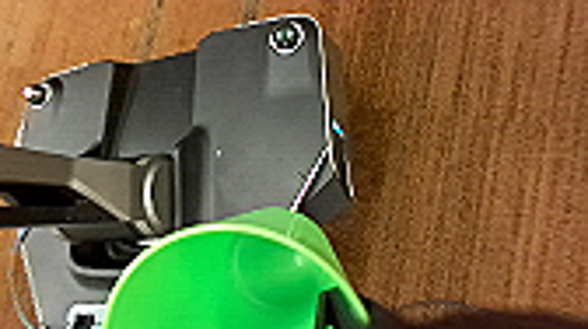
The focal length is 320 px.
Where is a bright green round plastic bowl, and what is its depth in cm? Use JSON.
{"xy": [236, 250], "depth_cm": 18.1}
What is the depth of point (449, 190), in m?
0.658
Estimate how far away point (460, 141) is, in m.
0.665
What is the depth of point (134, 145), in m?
0.542
